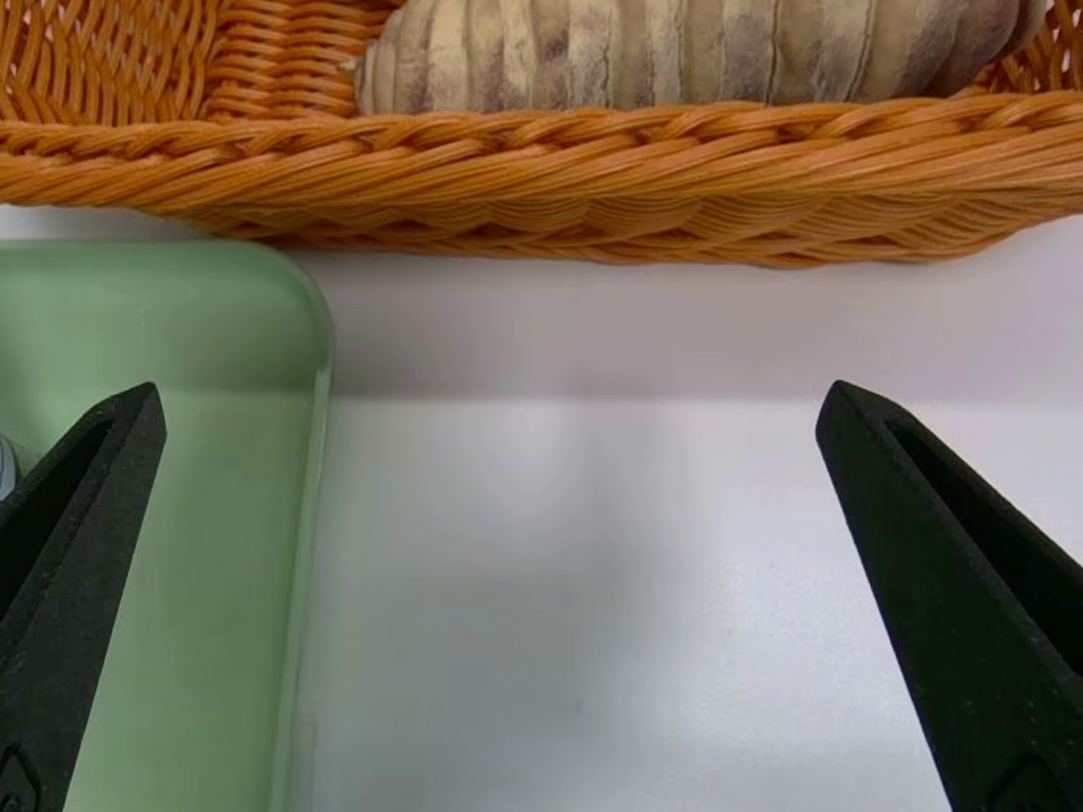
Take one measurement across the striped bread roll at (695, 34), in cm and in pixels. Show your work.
Actual span ~ 14.3 cm
Edge pixels: (372, 42), (1036, 26)
Span in the image = sqrt((1036 - 372)**2 + (42 - 26)**2) = 664 px
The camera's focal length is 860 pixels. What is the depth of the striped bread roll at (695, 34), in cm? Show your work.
Distance = focal length * actual span / span in the image = 860 * 14.3 / 664 = 18.5 cm
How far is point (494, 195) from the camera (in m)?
0.16
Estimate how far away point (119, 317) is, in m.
0.25
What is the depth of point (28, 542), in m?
0.09
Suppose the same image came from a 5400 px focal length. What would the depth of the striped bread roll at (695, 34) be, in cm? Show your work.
Distance = focal length * actual span / span in the image = 5400 * 14.3 / 664 = 116.3 cm
